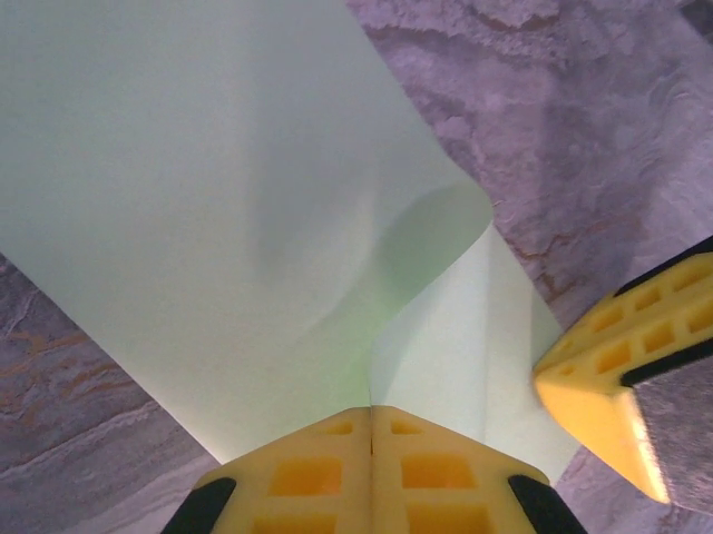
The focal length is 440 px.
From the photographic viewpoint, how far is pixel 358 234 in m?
0.12

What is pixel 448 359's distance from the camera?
0.12 meters

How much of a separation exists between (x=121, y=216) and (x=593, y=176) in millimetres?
149

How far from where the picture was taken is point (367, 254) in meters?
0.12

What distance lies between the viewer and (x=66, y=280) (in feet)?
0.29

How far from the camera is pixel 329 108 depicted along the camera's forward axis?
113 mm

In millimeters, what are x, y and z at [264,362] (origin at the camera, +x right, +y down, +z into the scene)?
(-23, 22, 103)

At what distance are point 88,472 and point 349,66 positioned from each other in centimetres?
11.2

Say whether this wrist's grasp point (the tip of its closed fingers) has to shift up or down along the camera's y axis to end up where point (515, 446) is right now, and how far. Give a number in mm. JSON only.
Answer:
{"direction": "down", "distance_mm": 20}

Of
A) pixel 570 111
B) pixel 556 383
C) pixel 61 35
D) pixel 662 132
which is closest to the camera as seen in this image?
pixel 61 35

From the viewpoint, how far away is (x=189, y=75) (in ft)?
0.33

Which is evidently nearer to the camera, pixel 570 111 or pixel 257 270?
pixel 257 270

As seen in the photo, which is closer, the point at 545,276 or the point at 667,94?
the point at 545,276

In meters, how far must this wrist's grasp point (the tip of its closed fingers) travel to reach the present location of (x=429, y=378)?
0.03

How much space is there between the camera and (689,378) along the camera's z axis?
91 mm

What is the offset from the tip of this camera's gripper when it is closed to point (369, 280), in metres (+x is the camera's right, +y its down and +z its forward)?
(0.001, -0.032, 0.022)

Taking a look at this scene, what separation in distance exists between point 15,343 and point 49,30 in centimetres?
6.3

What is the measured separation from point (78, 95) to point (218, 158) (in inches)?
1.18

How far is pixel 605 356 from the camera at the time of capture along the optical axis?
0.12 metres

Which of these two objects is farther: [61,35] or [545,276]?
[545,276]

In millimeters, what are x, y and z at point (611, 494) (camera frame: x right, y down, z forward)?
(88, 80, 152)

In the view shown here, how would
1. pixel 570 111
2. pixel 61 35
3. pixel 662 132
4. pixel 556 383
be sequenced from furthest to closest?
pixel 662 132, pixel 570 111, pixel 556 383, pixel 61 35

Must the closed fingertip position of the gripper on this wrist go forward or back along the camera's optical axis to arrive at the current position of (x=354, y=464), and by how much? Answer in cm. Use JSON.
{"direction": "back", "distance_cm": 2.6}

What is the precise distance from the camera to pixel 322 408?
0.356 feet

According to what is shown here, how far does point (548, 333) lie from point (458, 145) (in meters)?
0.07

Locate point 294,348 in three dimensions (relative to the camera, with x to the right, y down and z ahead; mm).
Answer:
(-16, 20, 106)

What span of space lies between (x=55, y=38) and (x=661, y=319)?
15.1cm
